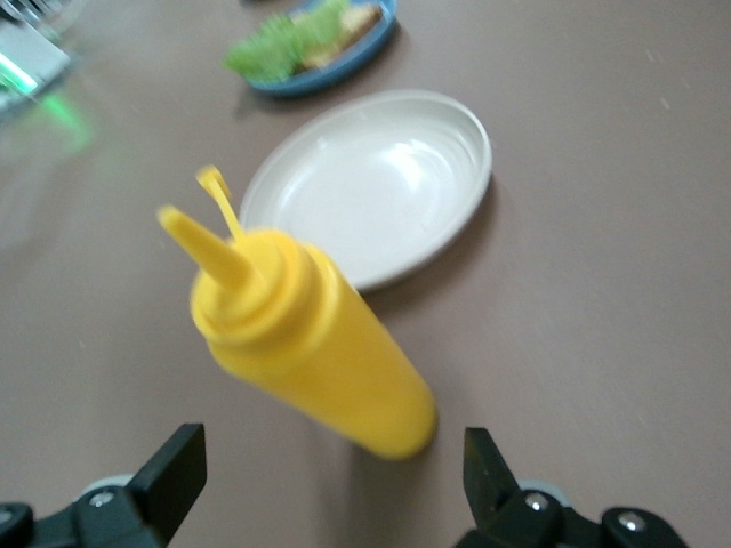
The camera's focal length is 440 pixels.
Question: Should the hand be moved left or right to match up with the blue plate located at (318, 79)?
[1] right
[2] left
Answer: [2]

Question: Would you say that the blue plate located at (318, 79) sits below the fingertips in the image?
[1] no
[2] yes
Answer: [1]

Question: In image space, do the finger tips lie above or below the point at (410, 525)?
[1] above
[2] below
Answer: [1]

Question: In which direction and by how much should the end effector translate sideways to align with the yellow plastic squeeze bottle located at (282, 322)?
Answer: 0.012 m left

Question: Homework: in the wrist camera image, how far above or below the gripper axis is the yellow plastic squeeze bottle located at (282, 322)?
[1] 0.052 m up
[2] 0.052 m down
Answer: [1]

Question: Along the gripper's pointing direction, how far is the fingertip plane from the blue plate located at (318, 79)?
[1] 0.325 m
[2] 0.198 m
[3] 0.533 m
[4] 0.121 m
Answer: [1]

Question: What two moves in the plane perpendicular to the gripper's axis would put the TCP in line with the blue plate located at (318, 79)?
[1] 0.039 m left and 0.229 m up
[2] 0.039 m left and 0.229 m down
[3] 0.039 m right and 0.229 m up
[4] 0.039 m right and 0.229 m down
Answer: [1]

